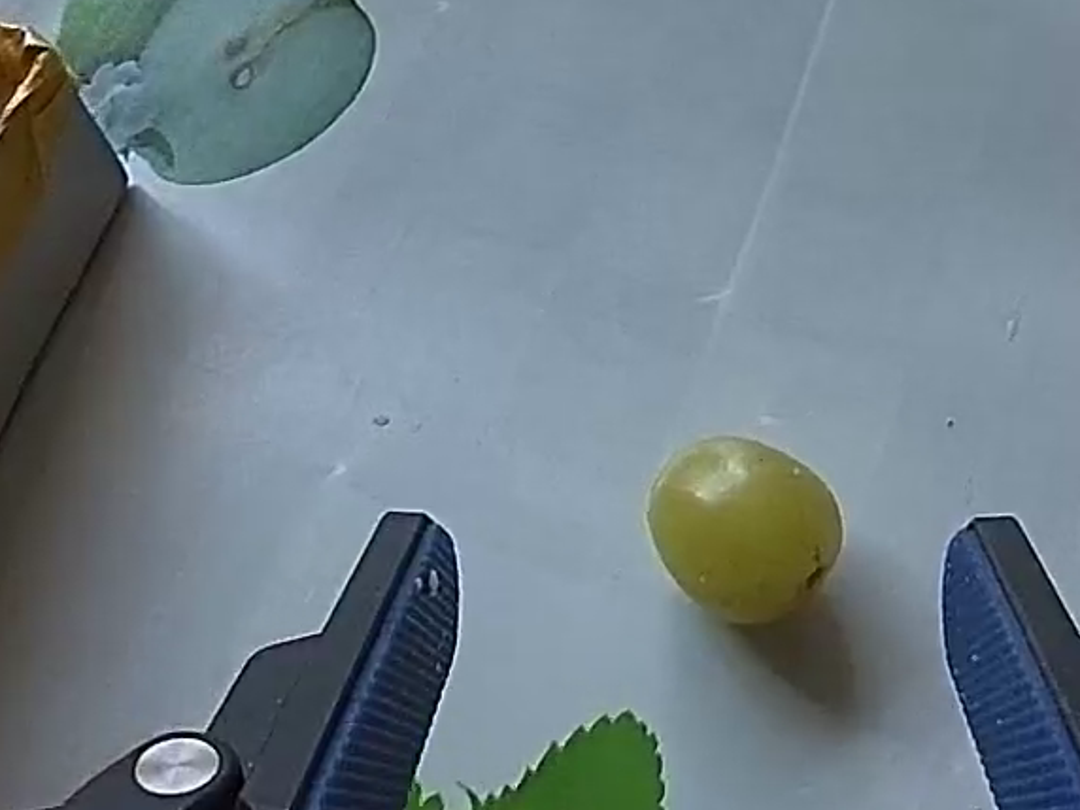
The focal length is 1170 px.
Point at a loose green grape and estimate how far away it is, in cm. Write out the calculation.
Position in the image: (746, 529)
Edges: (662, 469), (821, 585)
Size in pixels = √((821 - 662)² + (585 - 469)²) = 197 px
Actual size ≈ 2.6 cm
Distance from the camera = focal length · actual size / size in pixels = 1170 · 2.6 / 197 = 15.4 cm
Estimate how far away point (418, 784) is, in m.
0.146
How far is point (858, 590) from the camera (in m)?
0.158
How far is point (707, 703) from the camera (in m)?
0.151
